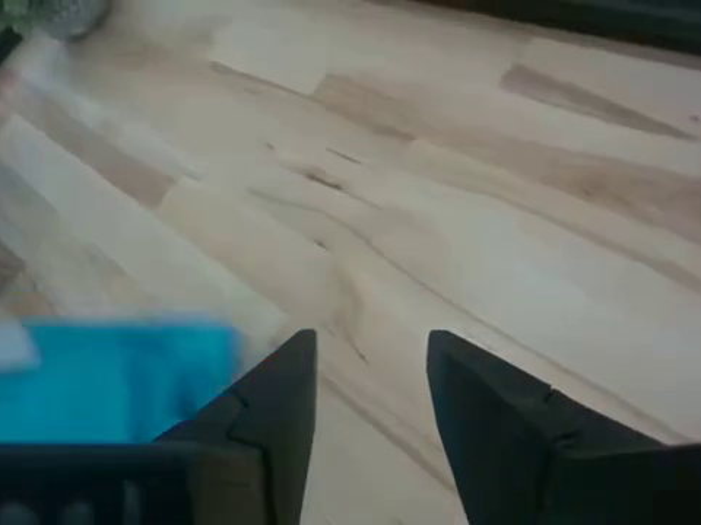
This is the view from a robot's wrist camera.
3D distance between the surface at (95, 75) and the surface at (124, 238): 21.3 centimeters
the surface at (57, 37) distance from the surface at (581, 442): 58.2 centimeters
farther item, the surface at (124, 238) vs the surface at (57, 37): The surface at (57, 37)
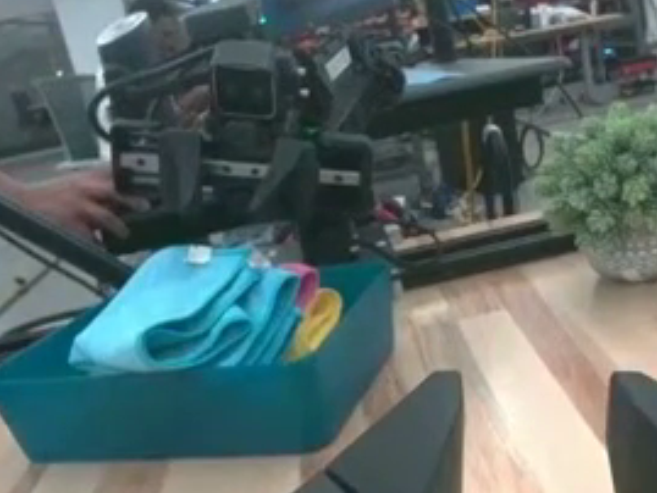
3D distance between the surface at (602, 325) and the surface at (616, 418): 52.3 centimeters
the surface at (23, 137) distance from the surface at (540, 425): 480.7 centimeters
farther item, the surface at (23, 137) vs the surface at (565, 435): The surface at (23, 137)
